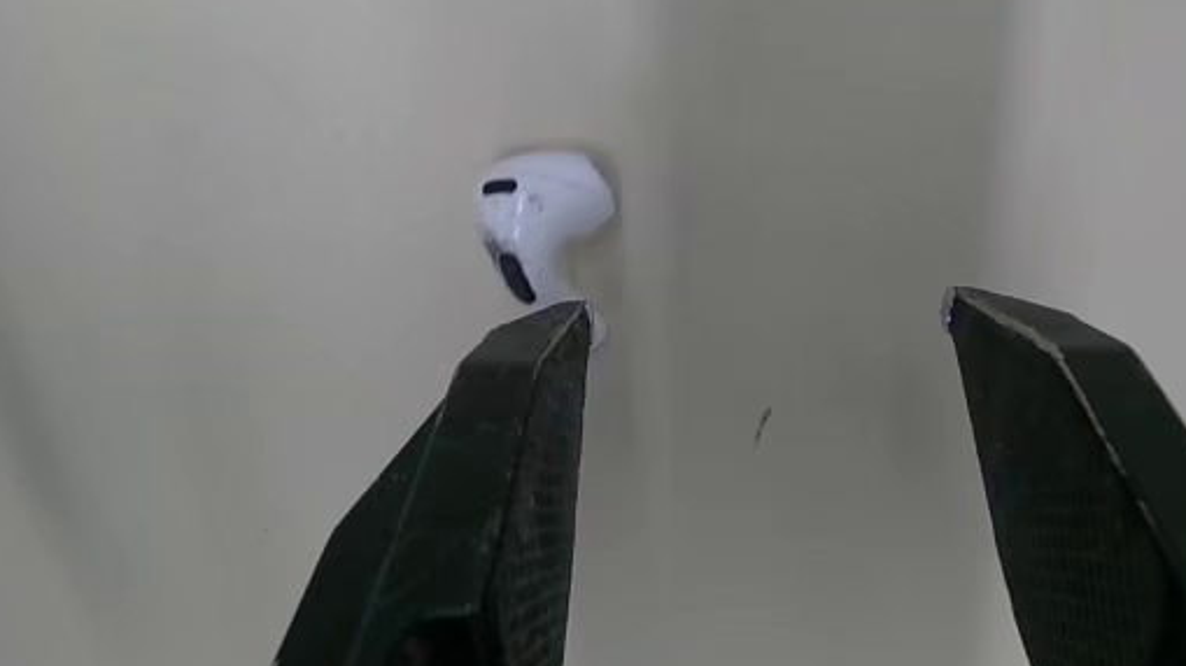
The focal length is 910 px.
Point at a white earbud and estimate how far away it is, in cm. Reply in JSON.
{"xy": [544, 201], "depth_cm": 12.4}
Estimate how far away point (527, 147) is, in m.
0.126
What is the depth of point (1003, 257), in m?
0.136
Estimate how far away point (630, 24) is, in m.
0.121
